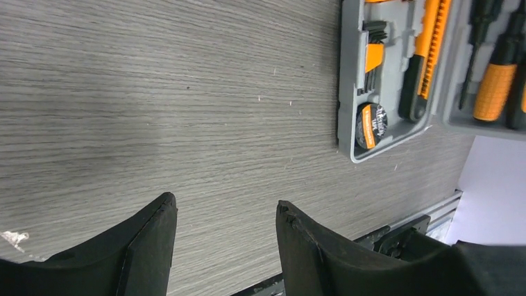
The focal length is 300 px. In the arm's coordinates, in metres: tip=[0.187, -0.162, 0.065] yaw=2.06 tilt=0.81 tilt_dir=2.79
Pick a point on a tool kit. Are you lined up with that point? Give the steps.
Tool kit: pixel (433, 55)
Going straight down, the gripper lands at: (172, 171)
Offset right in the picture ≈ 0.259 m
Offset up in the picture ≈ 0.069 m
Picture right, in the arm's axes = (cos(yaw), sin(yaw)) = (cos(2.06), sin(2.06)) = (-0.470, 0.883)
Picture up, in the arm's axes = (-sin(yaw), cos(yaw)) = (-0.883, -0.470)
Move = offset right × picture right + offset up × picture up = 0.259 × (-0.470, 0.883) + 0.069 × (-0.883, -0.470) = (-0.183, 0.196) m
Goal = tip + move = (0.187, -0.162) + (-0.183, 0.196) = (0.004, 0.034) m
Length of the move = √((-0.183)² + 0.196²) = 0.268 m
Lined up (within 0.02 m)? 0.268 ≥ 0.02, so no
